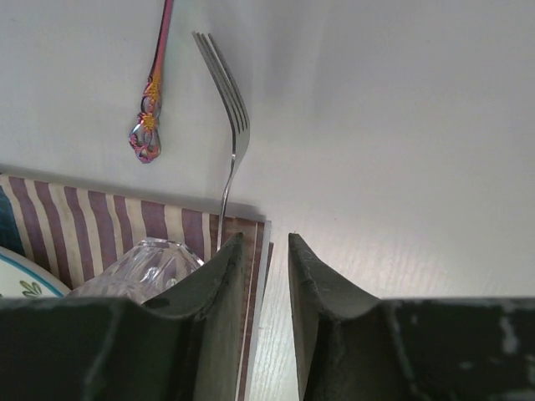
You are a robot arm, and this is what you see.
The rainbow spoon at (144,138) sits 98 mm from the gripper's fingertips.
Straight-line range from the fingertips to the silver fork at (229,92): 82 mm.
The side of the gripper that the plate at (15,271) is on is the left.
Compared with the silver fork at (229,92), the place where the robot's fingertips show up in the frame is lower.
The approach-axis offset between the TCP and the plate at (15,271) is 31 mm.
